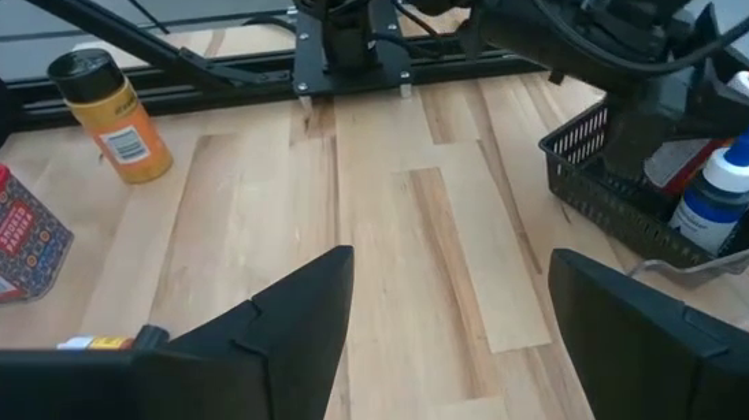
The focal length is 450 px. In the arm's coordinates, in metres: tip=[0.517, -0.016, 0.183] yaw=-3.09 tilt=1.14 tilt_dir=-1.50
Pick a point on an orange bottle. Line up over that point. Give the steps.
Orange bottle: at (85, 74)
Going straight down, the gripper lands: below the image
Offset right in the image ≈ -0.265 m
Offset up in the image ≈ 0.228 m
Image right, in the arm's axes = (cos(yaw), sin(yaw)) = (cos(-3.09), sin(-3.09)) = (-0.999, -0.052)
Image up, in the arm's axes = (-sin(yaw), cos(yaw)) = (0.052, -0.999)
Move = offset right × image right + offset up × image up = -0.265 × (-0.999, -0.052) + 0.228 × (0.052, -0.999) = (0.277, -0.214) m
Target = tip + move = (0.517, -0.016) + (0.277, -0.214) = (0.794, -0.230) m
Distance to move = √(0.277² + (-0.214)²) = 0.350 m
Lined up already (within 0.02 m)? 0.350 ≥ 0.02, so no
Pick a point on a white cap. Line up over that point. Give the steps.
White cap: at (733, 178)
Going straight down, the gripper lands: below the image
Offset right in the image ≈ 0.171 m
Offset up in the image ≈ 0.122 m
Image right, in the arm's axes = (cos(yaw), sin(yaw)) = (cos(-3.09), sin(-3.09)) = (-0.999, -0.052)
Image up, in the arm's axes = (-sin(yaw), cos(yaw)) = (0.052, -0.999)
Move = offset right × image right + offset up × image up = 0.171 × (-0.999, -0.052) + 0.122 × (0.052, -0.999) = (-0.164, -0.131) m
Target = tip + move = (0.517, -0.016) + (-0.164, -0.131) = (0.353, -0.147) m
Distance to move = √((-0.164)² + (-0.131)²) = 0.210 m
Lined up already (within 0.02 m)? 0.210 ≥ 0.02, so no
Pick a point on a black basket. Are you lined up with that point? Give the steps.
Black basket: at (623, 204)
Going straight down, the gripper lands: below the image
Offset right in the image ≈ 0.127 m
Offset up in the image ≈ 0.145 m
Image right, in the arm's axes = (cos(yaw), sin(yaw)) = (cos(-3.09), sin(-3.09)) = (-0.999, -0.052)
Image up, in the arm's axes = (-sin(yaw), cos(yaw)) = (0.052, -0.999)
Move = offset right × image right + offset up × image up = 0.127 × (-0.999, -0.052) + 0.145 × (0.052, -0.999) = (-0.119, -0.151) m
Target = tip + move = (0.517, -0.016) + (-0.119, -0.151) = (0.398, -0.167) m
Distance to move = √((-0.119)² + (-0.151)²) = 0.192 m
Lined up (within 0.02 m)? 0.192 ≥ 0.02, so no
